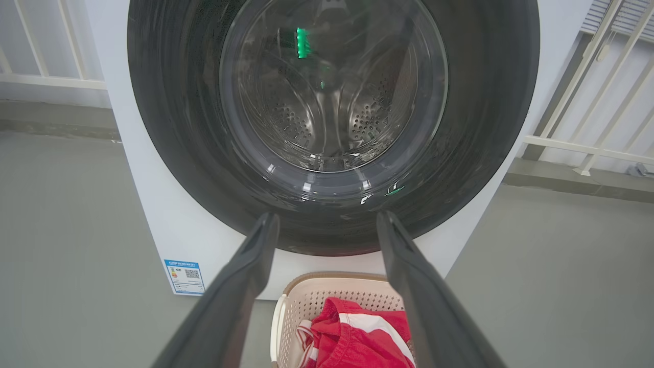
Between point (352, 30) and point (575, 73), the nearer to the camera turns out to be point (352, 30).
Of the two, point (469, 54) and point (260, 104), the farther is point (260, 104).
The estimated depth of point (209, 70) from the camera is 32 cm.
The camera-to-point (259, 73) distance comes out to 35 cm.
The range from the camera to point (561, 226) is 111 cm.
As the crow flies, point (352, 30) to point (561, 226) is 135 cm.
